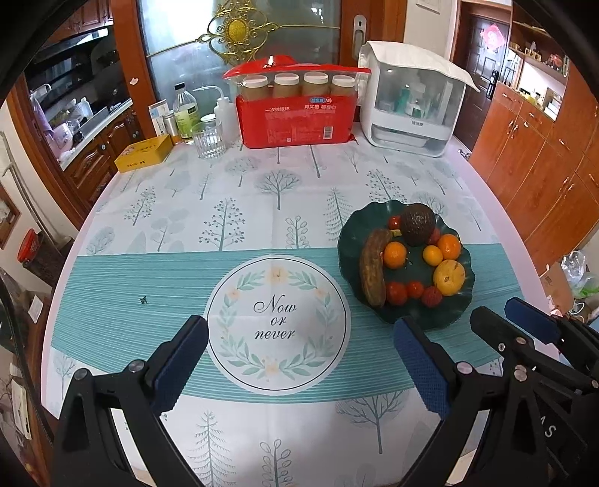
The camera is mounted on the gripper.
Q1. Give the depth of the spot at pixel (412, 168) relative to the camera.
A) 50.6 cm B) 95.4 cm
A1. A

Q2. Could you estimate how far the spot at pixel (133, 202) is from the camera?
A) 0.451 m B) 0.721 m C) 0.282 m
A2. A

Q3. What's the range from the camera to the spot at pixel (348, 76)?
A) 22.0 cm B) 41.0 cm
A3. B

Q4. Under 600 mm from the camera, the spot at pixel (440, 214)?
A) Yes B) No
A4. A

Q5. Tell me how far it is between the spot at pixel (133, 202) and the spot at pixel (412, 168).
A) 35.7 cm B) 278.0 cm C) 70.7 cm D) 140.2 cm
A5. C

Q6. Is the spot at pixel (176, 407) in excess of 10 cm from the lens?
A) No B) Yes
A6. B

